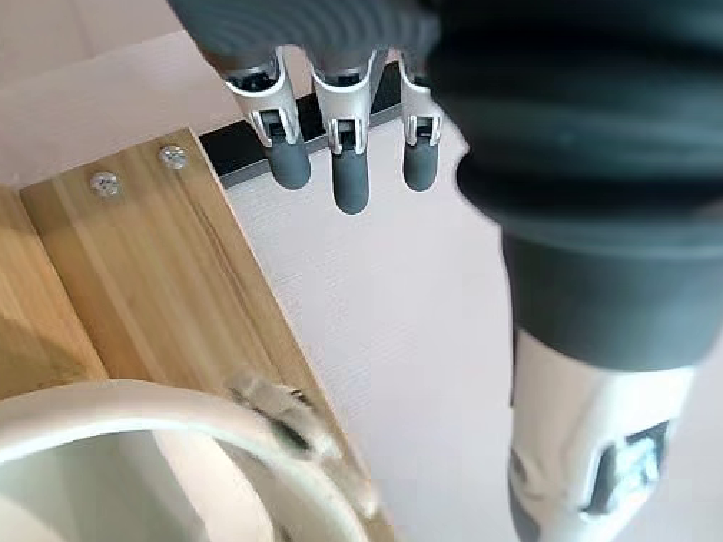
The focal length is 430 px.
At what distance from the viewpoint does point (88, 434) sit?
0.073m

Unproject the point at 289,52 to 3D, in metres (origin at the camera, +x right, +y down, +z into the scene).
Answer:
(-0.040, -0.124, 0.244)

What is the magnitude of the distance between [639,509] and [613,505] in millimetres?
270

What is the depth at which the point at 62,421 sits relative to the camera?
0.070m

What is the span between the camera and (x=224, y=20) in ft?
0.240

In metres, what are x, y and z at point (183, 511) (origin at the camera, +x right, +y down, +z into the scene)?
(-0.042, 0.057, 0.105)

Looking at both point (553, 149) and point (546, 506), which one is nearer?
point (553, 149)

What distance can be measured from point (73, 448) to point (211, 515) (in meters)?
0.046

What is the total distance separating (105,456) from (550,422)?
3.24 inches

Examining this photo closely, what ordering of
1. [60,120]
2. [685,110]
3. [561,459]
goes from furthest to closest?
[60,120]
[561,459]
[685,110]

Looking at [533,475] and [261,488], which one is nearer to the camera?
[533,475]

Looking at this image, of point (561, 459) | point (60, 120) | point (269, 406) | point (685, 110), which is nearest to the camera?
point (685, 110)

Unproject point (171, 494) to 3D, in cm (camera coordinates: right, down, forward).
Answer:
(-4.3, 5.0, 10.1)

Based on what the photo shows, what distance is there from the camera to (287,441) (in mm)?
90

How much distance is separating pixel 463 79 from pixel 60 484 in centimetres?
9.0

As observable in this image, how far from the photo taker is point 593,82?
4.1 centimetres

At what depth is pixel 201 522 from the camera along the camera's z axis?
10.9 cm

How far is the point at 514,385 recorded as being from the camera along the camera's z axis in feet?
0.221

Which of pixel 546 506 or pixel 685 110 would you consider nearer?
pixel 685 110

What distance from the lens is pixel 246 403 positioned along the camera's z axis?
9.7 centimetres

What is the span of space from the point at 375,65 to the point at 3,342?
136 mm

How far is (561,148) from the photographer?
0.149 feet

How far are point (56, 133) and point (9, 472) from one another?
0.548 ft
